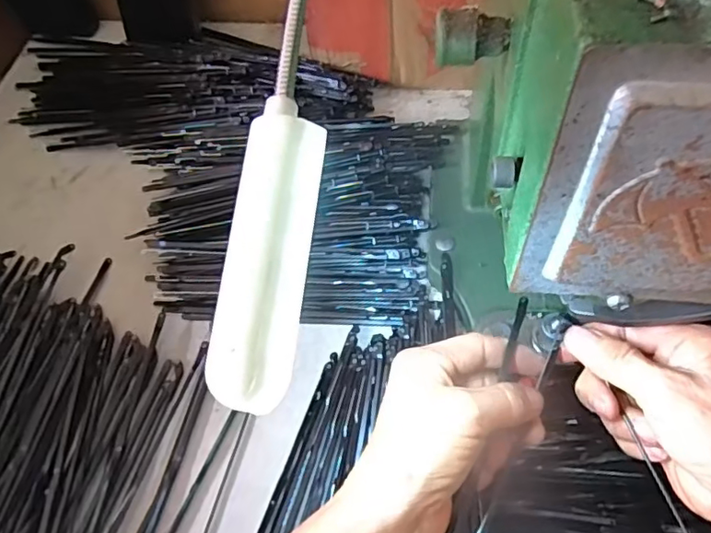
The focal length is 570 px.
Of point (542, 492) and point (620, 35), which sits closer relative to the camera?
point (620, 35)

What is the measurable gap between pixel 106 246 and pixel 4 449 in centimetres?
15.5

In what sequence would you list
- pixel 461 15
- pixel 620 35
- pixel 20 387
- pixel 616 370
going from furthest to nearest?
pixel 20 387
pixel 616 370
pixel 461 15
pixel 620 35

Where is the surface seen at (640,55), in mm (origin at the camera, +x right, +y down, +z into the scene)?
(69, -51, 133)

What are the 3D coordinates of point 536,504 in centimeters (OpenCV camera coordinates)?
(10.1, 13.2, 31.7)

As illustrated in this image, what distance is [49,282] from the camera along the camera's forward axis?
0.412 metres

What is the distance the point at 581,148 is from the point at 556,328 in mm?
174

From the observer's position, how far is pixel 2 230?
45.2 cm

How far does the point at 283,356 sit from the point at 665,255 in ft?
0.446

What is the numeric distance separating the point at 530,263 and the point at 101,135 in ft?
1.387

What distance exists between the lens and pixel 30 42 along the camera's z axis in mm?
594

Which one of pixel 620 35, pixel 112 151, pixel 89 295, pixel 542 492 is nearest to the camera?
pixel 620 35

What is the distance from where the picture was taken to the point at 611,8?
140 mm

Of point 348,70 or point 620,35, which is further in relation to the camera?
point 348,70

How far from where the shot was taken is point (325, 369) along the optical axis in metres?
0.375

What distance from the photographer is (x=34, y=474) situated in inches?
13.40

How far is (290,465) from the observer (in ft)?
1.134

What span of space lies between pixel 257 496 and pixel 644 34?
1.005 feet

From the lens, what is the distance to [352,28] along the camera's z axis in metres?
0.477

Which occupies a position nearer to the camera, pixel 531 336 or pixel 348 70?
pixel 531 336

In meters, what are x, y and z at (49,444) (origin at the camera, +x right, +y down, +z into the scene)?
(-0.184, 0.107, 0.352)

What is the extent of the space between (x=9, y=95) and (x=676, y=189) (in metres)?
0.587

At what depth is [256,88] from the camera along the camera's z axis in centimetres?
49.5
